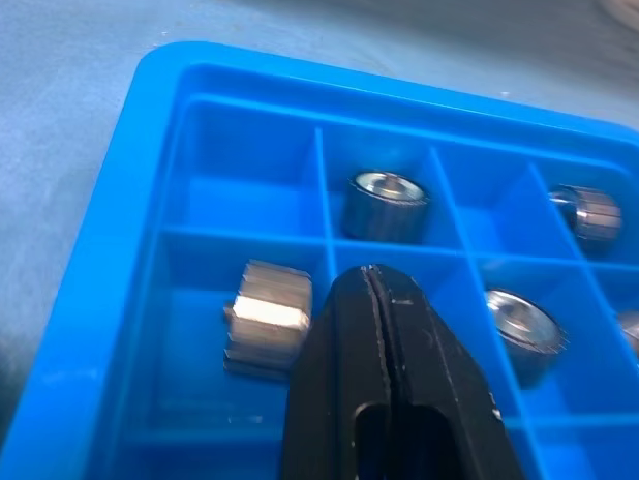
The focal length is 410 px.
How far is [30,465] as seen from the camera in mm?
63

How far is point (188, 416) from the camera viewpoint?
0.12m

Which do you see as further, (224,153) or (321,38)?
(321,38)

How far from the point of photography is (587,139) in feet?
0.59

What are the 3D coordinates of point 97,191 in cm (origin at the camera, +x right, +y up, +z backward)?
(-5.2, 1.1, -9.5)

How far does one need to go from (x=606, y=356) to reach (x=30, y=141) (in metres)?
0.23

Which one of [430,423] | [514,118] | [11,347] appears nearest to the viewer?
[430,423]

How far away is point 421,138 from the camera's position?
0.16m

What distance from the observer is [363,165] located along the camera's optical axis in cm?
17.0

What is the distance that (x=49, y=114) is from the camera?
172mm

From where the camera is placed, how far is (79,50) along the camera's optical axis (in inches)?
8.00

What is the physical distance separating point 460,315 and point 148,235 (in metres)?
0.10

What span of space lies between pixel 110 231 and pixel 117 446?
4.4 centimetres

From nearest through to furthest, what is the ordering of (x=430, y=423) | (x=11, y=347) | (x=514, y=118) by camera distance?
(x=430, y=423) → (x=11, y=347) → (x=514, y=118)

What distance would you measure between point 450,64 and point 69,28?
0.24 m

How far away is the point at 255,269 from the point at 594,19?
1.791 feet

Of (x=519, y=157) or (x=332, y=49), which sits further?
(x=332, y=49)

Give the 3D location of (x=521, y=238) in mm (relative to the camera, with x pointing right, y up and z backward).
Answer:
(90, 1, -180)

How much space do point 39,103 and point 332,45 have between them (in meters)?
0.18

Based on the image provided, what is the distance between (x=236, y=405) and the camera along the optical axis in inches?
4.80

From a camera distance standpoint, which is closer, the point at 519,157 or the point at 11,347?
the point at 11,347

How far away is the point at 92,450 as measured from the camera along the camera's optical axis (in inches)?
2.67

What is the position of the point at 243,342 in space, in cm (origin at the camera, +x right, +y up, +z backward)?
(-2.0, -2.7, -10.8)
